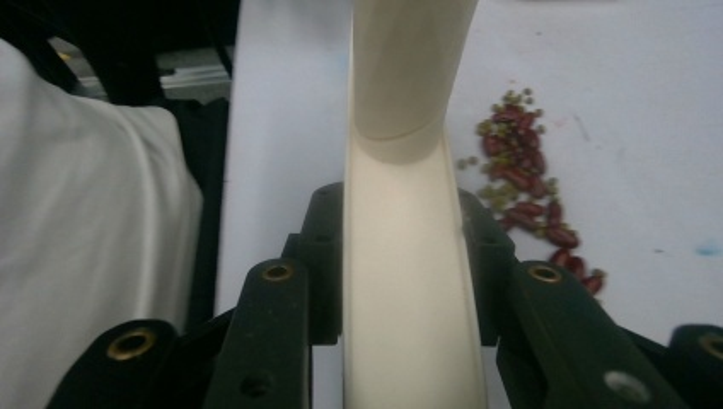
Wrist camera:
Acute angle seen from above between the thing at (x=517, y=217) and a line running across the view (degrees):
34
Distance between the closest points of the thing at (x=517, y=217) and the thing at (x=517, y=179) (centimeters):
1.6
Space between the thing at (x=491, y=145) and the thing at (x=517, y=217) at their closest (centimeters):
3.9
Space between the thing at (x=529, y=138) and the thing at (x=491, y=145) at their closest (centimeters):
1.1
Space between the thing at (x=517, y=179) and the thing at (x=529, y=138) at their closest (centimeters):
2.0
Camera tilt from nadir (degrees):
34
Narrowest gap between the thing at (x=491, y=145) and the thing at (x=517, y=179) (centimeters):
1.3
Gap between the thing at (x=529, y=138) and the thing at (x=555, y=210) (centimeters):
3.7
